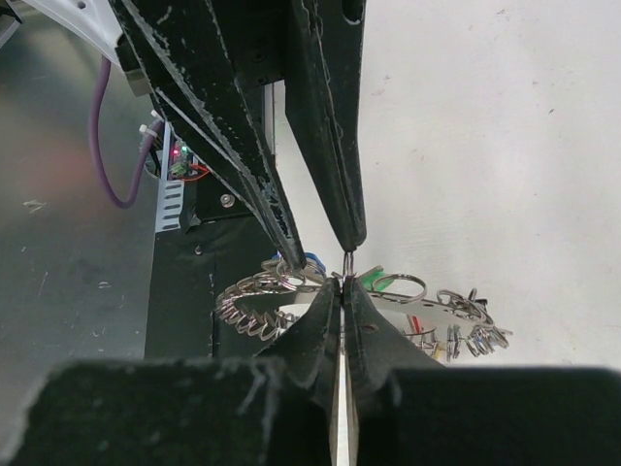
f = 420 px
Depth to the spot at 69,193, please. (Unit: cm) Its depth is about 48.1 cm.
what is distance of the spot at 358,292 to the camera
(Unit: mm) The spot at 358,292 sits about 124 mm away.
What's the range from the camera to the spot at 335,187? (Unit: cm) The camera is 13.5 cm from the spot at 335,187.
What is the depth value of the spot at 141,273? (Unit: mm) The depth is 423 mm.
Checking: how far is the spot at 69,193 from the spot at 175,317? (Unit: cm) Roughly 20.3 cm.
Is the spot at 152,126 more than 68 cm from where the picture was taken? no
